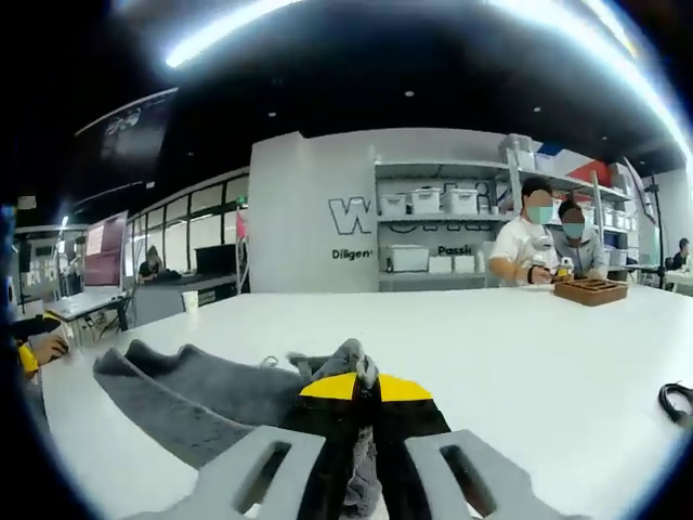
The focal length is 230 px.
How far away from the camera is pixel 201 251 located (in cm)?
336.6

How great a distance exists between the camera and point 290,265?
2.832m

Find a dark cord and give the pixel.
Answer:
[677,403]

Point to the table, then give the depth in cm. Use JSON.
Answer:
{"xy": [520, 358], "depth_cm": 33.1}

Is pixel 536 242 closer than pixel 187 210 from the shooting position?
Yes

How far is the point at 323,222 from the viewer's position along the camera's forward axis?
2.823 m

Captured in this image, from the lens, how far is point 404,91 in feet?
6.113

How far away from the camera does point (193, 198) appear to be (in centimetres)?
363.1

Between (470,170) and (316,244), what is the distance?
2.052m

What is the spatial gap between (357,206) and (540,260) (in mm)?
2178

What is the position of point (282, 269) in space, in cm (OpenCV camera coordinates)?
(-98.9, -2.2, 283.8)

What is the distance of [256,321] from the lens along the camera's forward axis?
0.673m

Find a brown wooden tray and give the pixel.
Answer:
(590,290)

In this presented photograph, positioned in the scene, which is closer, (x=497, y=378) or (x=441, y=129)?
(x=497, y=378)

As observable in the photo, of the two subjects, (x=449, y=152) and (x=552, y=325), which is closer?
(x=552, y=325)

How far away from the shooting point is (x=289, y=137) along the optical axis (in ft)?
8.648

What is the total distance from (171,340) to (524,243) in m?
1.606

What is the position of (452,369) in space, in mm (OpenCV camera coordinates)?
(159, 169, 345)

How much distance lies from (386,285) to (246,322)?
2106 millimetres

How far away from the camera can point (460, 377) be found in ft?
1.039
